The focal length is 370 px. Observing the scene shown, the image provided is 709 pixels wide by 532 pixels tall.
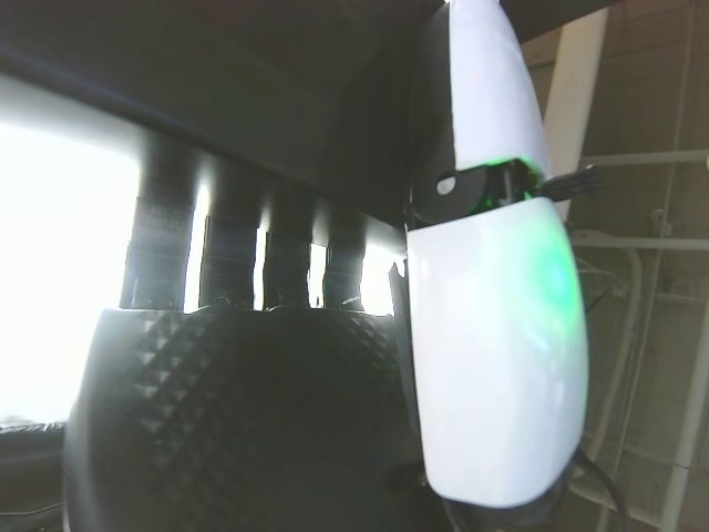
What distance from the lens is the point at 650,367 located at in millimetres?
1839

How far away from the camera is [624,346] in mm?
1855

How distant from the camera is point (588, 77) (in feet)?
5.506

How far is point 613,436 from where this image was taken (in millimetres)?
1886

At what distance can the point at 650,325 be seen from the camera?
183.6cm

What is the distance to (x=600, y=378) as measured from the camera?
6.217 feet

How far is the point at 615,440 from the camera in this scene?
6.175 feet

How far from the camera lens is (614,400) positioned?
6.167ft

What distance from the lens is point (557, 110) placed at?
5.626 feet
